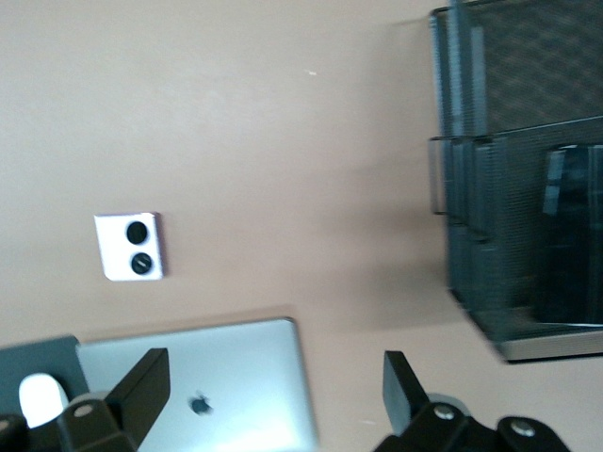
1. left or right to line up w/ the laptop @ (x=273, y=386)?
left
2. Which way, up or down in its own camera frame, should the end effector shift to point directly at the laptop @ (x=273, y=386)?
down
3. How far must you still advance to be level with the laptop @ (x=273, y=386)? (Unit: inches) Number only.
12.4
